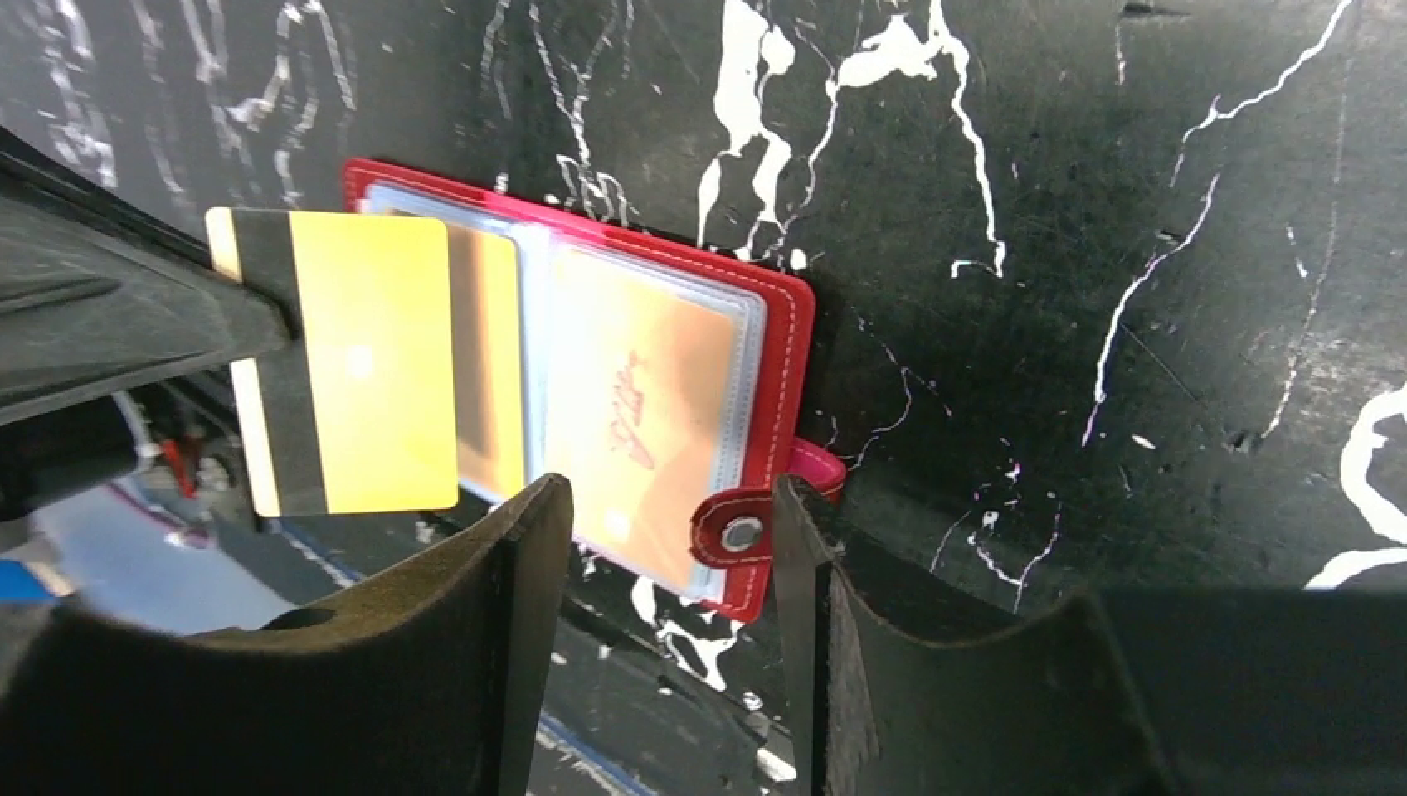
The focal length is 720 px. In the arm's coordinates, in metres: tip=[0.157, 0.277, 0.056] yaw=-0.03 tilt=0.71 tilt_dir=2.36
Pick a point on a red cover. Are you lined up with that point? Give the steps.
Red cover: at (778, 455)
Spot straight below the gripper: (746, 428)
Error right in the image: about 0.008 m
Error up in the image: about -0.006 m
Image right, in the arm's axes = (cos(yaw), sin(yaw)) = (cos(-0.03), sin(-0.03)) = (1.000, -0.030)
Image up, in the arm's axes = (-sin(yaw), cos(yaw)) = (0.030, 1.000)
Move = error right * image right + error up * image up = 0.008 * (1.000, -0.030) + (-0.006) * (0.030, 1.000) = (0.008, -0.006) m
Target = tip + move = (0.157, 0.277) + (0.008, -0.006) = (0.165, 0.271) m
Distance to move = sqrt(0.008^2 + (-0.006)^2) = 0.010 m
Lined up (within 0.02 m)? 0.010 < 0.02, so yes
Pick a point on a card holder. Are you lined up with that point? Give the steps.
Card holder: at (661, 327)
Spot straight below the gripper: (746, 428)
Error right in the image: about -0.024 m
Error up in the image: about 0.022 m
Image right, in the arm's axes = (cos(yaw), sin(yaw)) = (cos(-0.03), sin(-0.03)) = (1.000, -0.030)
Image up, in the arm's axes = (-sin(yaw), cos(yaw)) = (0.030, 1.000)
Move = error right * image right + error up * image up = -0.024 * (1.000, -0.030) + 0.022 * (0.030, 1.000) = (-0.023, 0.023) m
Target = tip + move = (0.157, 0.277) + (-0.023, 0.023) = (0.134, 0.300) m
Distance to move = sqrt((-0.023)^2 + 0.023^2) = 0.033 m
Lined up (within 0.02 m)? 0.033 >= 0.02, so no
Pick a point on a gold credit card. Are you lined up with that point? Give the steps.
Gold credit card: at (344, 398)
Spot straight below the gripper: (746, 428)
Error right in the image: about -0.097 m
Error up in the image: about 0.002 m
Image right, in the arm's axes = (cos(yaw), sin(yaw)) = (cos(-0.03), sin(-0.03)) = (1.000, -0.030)
Image up, in the arm's axes = (-sin(yaw), cos(yaw)) = (0.030, 1.000)
Move = error right * image right + error up * image up = -0.097 * (1.000, -0.030) + 0.002 * (0.030, 1.000) = (-0.097, 0.005) m
Target = tip + move = (0.157, 0.277) + (-0.097, 0.005) = (0.060, 0.282) m
Distance to move = sqrt((-0.097)^2 + 0.005^2) = 0.097 m
Lined up (within 0.02 m)? 0.097 >= 0.02, so no
